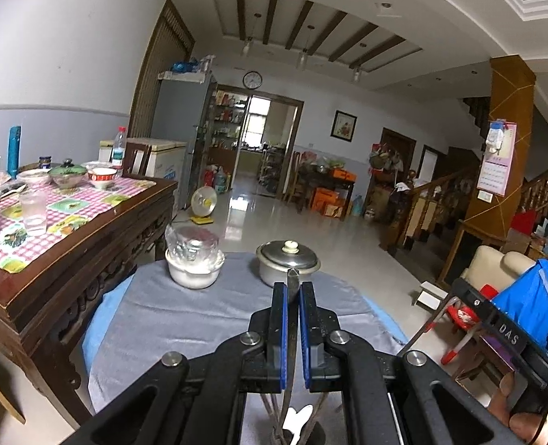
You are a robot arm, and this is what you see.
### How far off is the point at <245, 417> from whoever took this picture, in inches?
13.6 in

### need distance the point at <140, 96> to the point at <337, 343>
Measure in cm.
303.0 cm

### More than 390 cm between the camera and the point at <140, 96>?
No

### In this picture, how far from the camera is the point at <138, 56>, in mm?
1831 mm

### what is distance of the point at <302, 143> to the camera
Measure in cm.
480.7 cm

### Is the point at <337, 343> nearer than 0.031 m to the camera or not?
No

